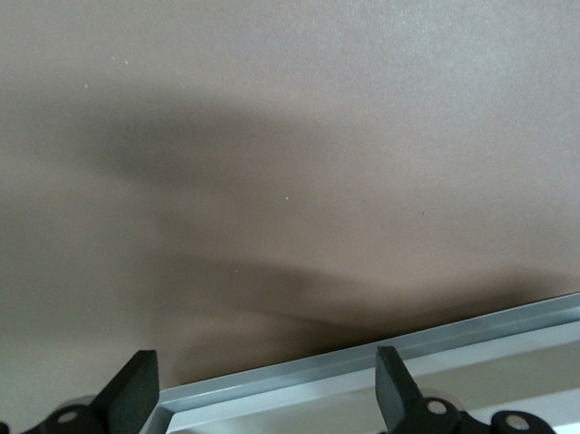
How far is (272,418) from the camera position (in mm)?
194

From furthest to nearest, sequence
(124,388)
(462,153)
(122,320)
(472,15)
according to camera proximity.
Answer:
(122,320) > (462,153) > (472,15) > (124,388)

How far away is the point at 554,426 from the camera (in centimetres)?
15.1

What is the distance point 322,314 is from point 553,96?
0.154 metres

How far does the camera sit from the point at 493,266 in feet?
0.635

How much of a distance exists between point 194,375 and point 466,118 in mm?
208

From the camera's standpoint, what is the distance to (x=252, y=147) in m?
0.175

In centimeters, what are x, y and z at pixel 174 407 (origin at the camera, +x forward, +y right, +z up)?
(21.3, -6.7, -11.0)

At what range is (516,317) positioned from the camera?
0.191 m

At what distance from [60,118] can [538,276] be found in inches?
9.97

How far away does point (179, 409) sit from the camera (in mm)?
212

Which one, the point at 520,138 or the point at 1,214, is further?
the point at 1,214

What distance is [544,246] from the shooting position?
0.189m

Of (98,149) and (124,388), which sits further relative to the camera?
(98,149)

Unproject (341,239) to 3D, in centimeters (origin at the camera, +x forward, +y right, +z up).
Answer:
(19.1, 2.7, -1.2)

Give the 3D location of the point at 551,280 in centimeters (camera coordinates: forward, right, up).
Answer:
(19.6, 14.0, -3.4)

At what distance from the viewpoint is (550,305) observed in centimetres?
19.1

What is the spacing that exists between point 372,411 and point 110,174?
0.579 feet

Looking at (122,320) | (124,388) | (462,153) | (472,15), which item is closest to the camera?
(124,388)

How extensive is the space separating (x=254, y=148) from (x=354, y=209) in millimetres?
58

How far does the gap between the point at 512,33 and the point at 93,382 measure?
29.6cm

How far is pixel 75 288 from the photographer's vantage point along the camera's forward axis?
208 millimetres
